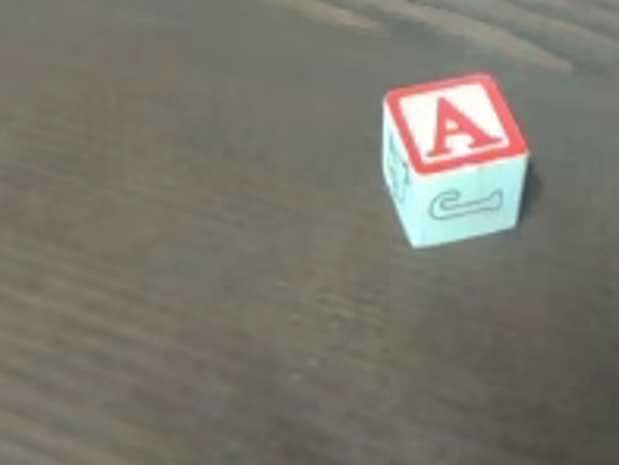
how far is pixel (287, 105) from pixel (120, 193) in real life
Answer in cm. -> 5.5cm
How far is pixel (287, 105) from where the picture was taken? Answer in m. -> 0.301m or so.
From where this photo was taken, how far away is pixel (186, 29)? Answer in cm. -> Depth: 32.2cm.
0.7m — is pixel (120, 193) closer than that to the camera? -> yes
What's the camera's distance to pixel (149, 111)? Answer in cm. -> Roughly 30.1cm.
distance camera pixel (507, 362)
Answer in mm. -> It's 246mm away.
